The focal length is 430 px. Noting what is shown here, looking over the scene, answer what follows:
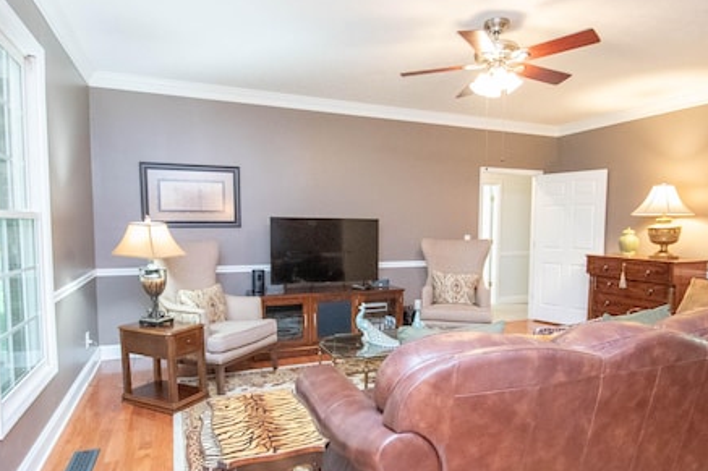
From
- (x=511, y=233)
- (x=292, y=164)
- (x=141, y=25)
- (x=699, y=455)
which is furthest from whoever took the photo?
(x=511, y=233)

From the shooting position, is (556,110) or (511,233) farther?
(511,233)

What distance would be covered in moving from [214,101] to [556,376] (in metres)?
3.95

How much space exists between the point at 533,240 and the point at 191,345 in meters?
4.57

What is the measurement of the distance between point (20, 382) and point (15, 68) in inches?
65.3

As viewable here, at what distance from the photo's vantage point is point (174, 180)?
13.6ft

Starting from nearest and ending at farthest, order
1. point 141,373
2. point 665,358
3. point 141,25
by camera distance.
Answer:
point 665,358 → point 141,25 → point 141,373

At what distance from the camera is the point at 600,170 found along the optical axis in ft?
16.8

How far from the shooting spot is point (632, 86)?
400 cm

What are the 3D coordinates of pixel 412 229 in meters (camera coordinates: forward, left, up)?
(5.09, -0.70, 0.07)

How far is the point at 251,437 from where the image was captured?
1.64 m

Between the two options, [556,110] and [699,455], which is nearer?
[699,455]

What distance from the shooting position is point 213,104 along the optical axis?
4255mm

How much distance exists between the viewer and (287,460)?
1374 millimetres

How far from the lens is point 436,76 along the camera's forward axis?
3762mm

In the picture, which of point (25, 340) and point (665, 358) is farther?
point (25, 340)

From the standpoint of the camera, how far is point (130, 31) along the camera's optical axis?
3051 mm

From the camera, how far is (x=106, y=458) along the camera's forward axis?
2.38 meters

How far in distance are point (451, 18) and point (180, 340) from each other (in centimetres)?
274

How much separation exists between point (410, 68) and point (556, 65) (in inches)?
46.5

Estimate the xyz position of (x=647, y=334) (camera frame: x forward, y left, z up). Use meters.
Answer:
(1.43, -1.00, -0.34)

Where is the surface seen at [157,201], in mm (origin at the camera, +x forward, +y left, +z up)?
(4127, 1812, 310)

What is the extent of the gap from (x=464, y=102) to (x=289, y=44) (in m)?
2.18
